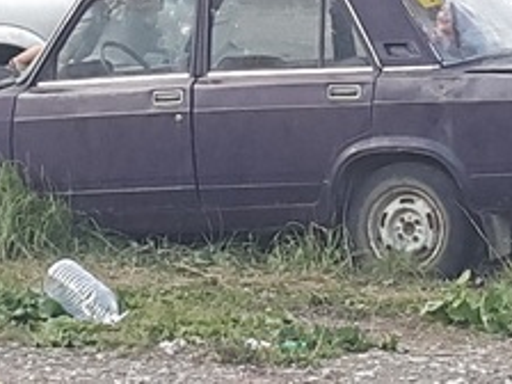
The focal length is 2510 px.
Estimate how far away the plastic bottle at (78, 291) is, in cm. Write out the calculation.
Edges: (50, 265), (117, 322)
Actual size ≈ 33.4 cm
Size in the image = sqrt((117 - 50)^2 + (322 - 265)^2) = 88 px
Distance = focal length * actual size / size in the image = 2510 * 33.4 / 88 = 952.7 cm
